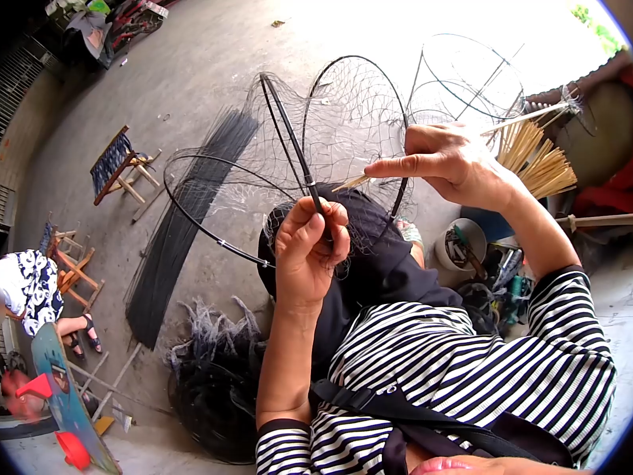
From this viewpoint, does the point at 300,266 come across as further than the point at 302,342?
No

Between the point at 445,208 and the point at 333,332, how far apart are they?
0.624 m

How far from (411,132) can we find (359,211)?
213 mm

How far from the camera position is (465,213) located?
752mm

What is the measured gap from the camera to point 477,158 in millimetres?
175

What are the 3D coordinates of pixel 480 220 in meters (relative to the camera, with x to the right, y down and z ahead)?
(0.594, -0.060, 0.737)

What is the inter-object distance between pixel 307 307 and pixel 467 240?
684 millimetres

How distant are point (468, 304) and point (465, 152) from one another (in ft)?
2.333

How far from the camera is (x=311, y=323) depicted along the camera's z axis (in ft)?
0.954

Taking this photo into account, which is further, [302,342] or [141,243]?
[141,243]

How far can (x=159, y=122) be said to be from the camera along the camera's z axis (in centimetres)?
109.1

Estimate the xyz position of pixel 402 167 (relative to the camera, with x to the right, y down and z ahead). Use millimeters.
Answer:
(74, -60, 195)

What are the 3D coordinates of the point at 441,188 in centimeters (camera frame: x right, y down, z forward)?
(11.7, -4.6, 20.4)

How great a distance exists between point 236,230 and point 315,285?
675mm

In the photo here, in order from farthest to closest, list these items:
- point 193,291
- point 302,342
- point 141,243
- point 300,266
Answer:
point 141,243
point 193,291
point 302,342
point 300,266

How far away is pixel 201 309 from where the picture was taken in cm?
79.7

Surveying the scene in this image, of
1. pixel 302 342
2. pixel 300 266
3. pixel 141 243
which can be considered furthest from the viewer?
pixel 141 243

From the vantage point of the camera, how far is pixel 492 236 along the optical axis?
2.403 feet

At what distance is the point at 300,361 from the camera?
0.291m

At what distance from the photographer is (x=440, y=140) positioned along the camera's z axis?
18.5cm

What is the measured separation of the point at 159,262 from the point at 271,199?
2.307 feet

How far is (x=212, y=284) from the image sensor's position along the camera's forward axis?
84.5 cm
